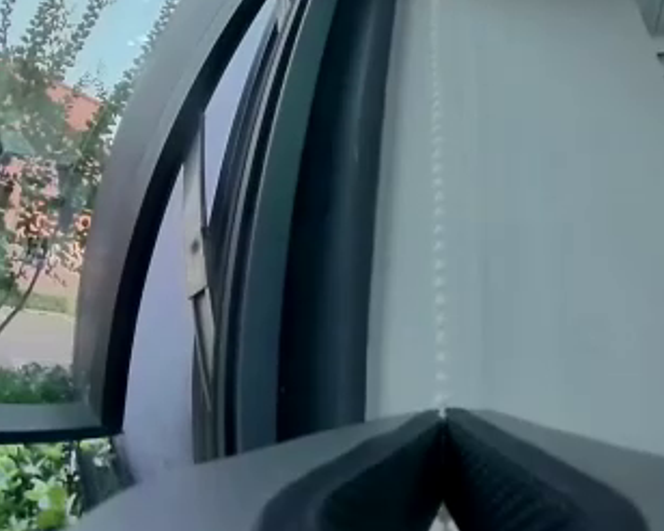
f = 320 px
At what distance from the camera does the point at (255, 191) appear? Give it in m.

0.214 m or so.

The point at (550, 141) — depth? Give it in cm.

It's about 17.6 cm away.

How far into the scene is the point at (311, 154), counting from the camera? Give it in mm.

The point at (311, 154) sits about 254 mm away.

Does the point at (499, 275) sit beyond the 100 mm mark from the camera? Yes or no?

Yes

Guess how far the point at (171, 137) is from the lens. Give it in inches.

Maybe 12.6 in.

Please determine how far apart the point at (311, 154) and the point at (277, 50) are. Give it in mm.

About 89 mm, straight-line.

